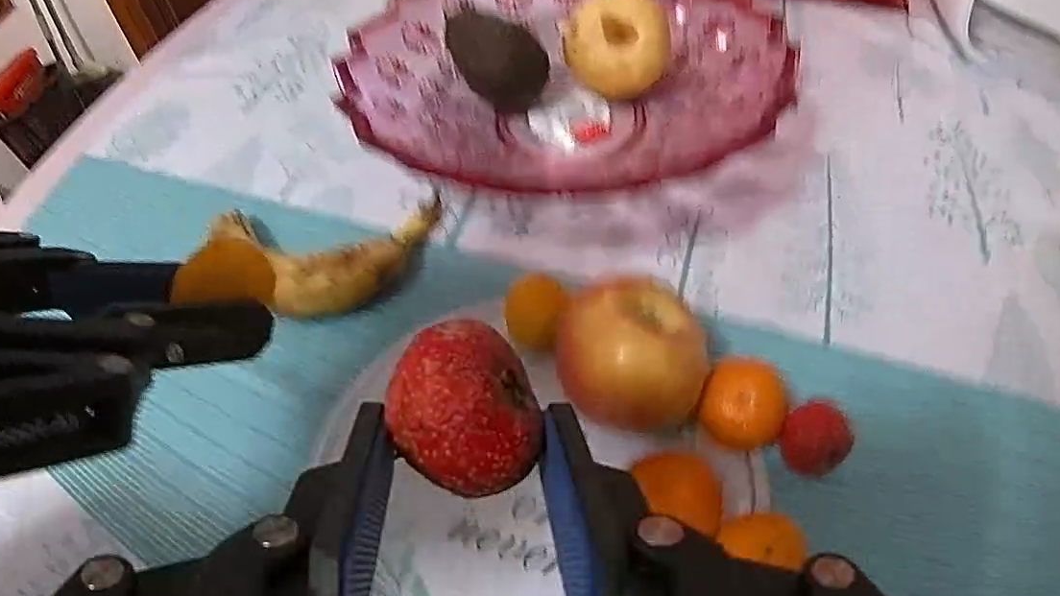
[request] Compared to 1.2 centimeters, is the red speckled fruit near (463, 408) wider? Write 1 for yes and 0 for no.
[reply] 1
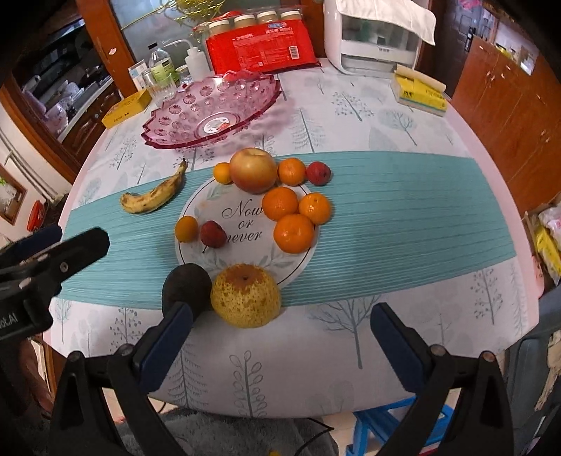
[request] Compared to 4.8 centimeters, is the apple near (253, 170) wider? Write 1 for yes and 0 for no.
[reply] 1
